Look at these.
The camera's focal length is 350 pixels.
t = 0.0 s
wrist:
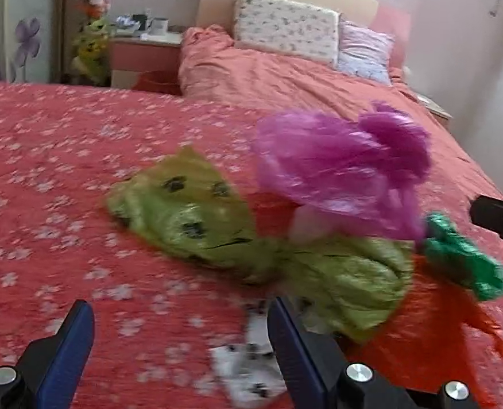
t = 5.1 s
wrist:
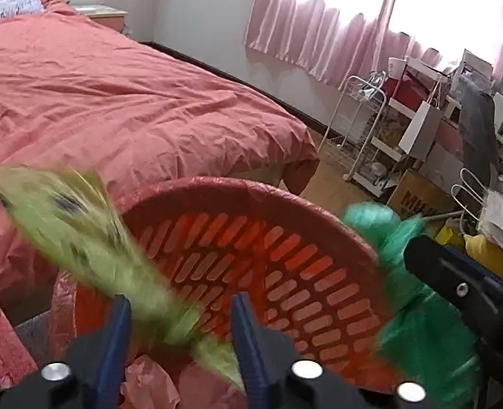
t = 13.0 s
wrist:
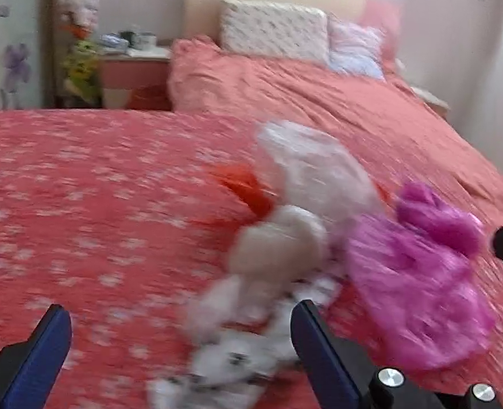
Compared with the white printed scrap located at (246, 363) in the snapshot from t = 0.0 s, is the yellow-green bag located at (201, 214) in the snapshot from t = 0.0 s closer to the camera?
No

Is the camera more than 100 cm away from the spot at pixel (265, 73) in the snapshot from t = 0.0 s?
Yes

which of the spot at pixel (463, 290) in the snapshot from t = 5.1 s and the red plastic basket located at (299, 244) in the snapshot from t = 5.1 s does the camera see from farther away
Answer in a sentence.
Of the spot at pixel (463, 290) in the snapshot from t = 5.1 s and the red plastic basket located at (299, 244) in the snapshot from t = 5.1 s, the more remote from the camera is the red plastic basket located at (299, 244) in the snapshot from t = 5.1 s.

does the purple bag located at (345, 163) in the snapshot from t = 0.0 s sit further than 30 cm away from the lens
No

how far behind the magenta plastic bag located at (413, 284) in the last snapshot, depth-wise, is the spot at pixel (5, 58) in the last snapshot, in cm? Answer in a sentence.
The extra depth of the spot at pixel (5, 58) in the last snapshot over the magenta plastic bag located at (413, 284) in the last snapshot is 113 cm.

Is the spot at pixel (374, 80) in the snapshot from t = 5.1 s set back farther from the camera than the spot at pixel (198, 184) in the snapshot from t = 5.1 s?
Yes

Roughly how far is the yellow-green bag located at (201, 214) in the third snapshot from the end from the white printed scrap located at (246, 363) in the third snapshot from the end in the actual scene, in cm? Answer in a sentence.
Measured in 3D, the distance from the yellow-green bag located at (201, 214) in the third snapshot from the end to the white printed scrap located at (246, 363) in the third snapshot from the end is 11 cm.

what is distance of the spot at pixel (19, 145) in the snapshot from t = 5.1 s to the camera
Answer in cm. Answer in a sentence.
The spot at pixel (19, 145) in the snapshot from t = 5.1 s is at a depth of 63 cm.

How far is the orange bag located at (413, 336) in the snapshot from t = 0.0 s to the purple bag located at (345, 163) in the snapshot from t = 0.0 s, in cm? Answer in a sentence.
From the orange bag located at (413, 336) in the snapshot from t = 0.0 s to the purple bag located at (345, 163) in the snapshot from t = 0.0 s it is 11 cm.

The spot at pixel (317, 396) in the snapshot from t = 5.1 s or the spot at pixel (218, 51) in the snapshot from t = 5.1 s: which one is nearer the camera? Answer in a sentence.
Between the spot at pixel (218, 51) in the snapshot from t = 5.1 s and the spot at pixel (317, 396) in the snapshot from t = 5.1 s, the nearer to the camera turns out to be the spot at pixel (317, 396) in the snapshot from t = 5.1 s.

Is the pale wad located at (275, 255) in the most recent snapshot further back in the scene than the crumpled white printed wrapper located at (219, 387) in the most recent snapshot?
Yes

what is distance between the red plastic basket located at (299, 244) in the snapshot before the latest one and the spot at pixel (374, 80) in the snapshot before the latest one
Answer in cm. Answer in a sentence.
The vector from the red plastic basket located at (299, 244) in the snapshot before the latest one to the spot at pixel (374, 80) in the snapshot before the latest one has a length of 176 cm.

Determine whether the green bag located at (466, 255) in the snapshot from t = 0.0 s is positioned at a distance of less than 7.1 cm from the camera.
No

